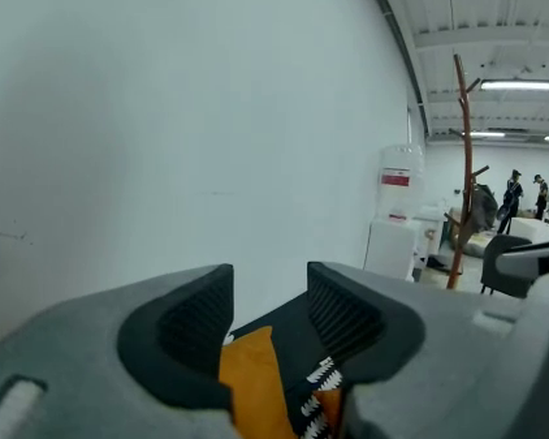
Input: camera to the spot at (227, 219) distance pls
Answer in centimetres. No need to be exact. Digits only.
Output: 42
Input: Is the distance from the camera to the spot at (416, 82) greater than the distance to the spot at (306, 325)? Return a boolean.
Output: true
Input: how far apart the spot at (256, 56) and the spot at (416, 82)
Answer in centimetres. No need to be exact. Digits only.
Output: 332
